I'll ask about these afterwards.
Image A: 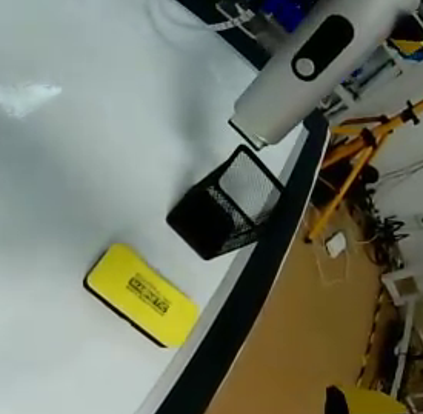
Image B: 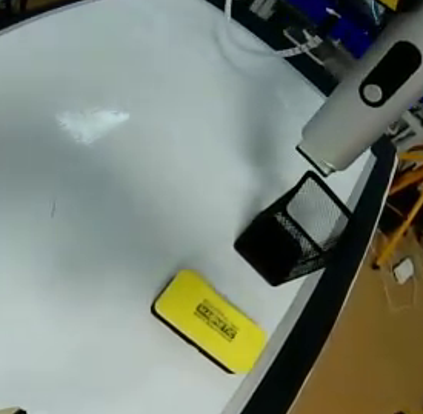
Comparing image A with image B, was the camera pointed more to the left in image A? No
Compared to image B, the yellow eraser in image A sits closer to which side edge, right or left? Left
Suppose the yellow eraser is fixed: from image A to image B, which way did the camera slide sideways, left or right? Left
